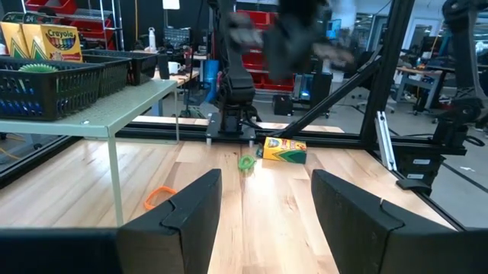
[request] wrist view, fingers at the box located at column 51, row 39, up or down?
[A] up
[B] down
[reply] A
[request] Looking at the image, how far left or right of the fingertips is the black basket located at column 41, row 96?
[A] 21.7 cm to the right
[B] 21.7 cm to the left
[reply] B
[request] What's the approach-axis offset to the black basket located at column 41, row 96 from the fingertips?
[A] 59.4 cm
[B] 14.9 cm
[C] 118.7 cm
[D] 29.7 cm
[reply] B
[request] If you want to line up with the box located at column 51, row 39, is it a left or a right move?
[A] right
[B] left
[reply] B
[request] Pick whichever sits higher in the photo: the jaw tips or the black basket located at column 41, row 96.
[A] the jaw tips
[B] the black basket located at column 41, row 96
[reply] B
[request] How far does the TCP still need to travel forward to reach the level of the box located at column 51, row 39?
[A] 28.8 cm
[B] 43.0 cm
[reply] A
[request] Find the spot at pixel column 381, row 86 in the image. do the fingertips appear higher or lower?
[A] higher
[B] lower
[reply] B
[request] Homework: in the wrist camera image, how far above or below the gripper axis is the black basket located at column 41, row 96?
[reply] 1.2 cm up
